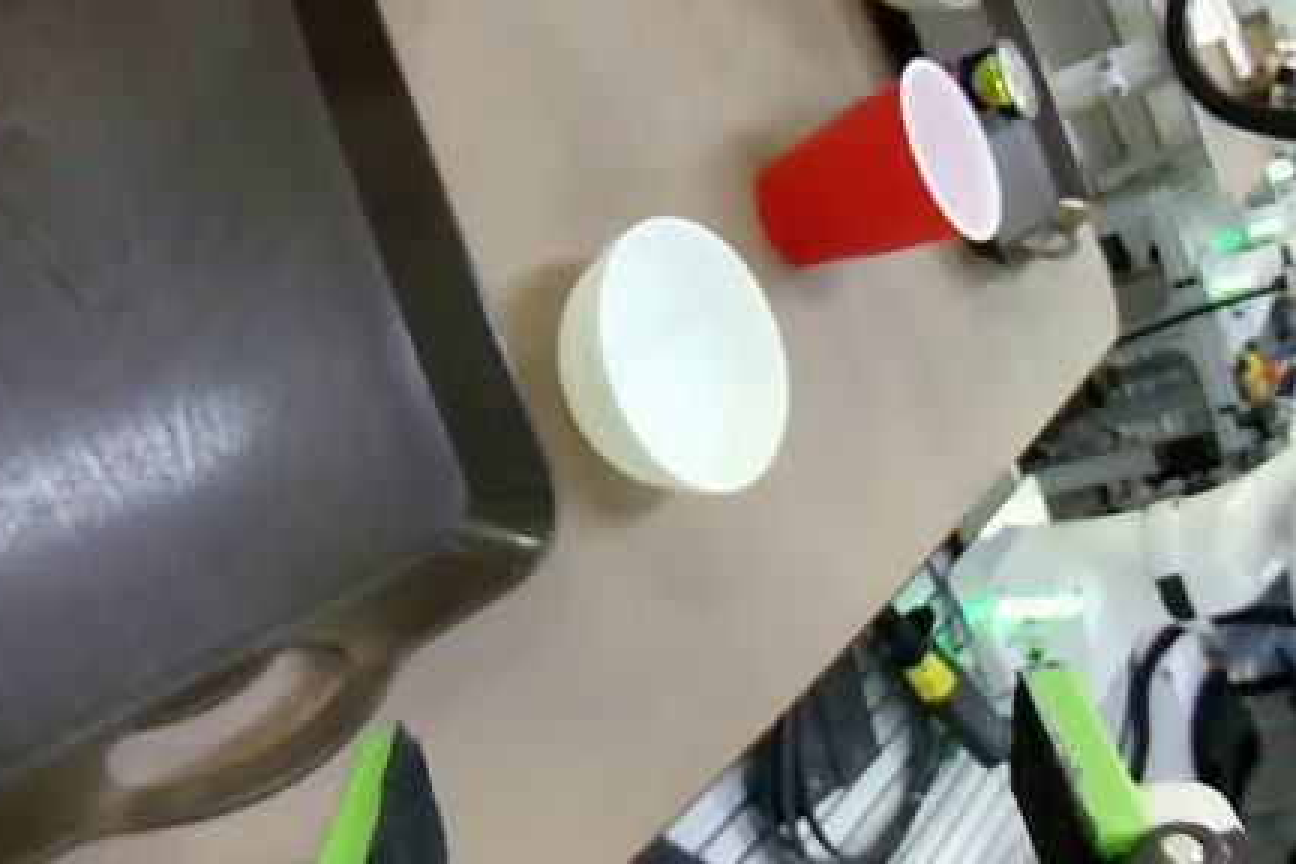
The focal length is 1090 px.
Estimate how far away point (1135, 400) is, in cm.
254.0
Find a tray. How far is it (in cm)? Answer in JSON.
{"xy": [118, 400], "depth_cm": 29.0}
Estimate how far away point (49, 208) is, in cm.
28.6
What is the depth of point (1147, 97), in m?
2.47
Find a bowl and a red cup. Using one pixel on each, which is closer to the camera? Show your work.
Bowl: pixel (670, 361), depth ~ 43.0 cm
Red cup: pixel (892, 175), depth ~ 52.3 cm
Depths: 43.0 < 52.3
Closer to the camera: bowl
